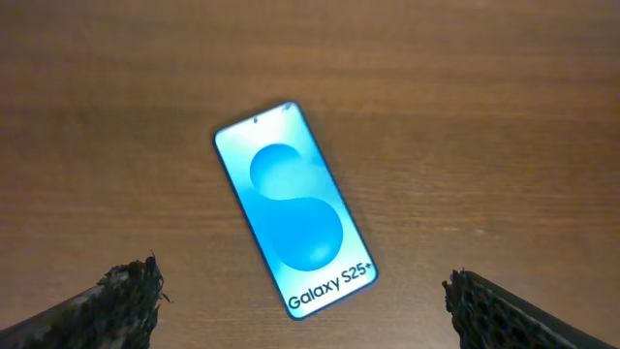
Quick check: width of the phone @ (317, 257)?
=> Approximately 7.6 cm
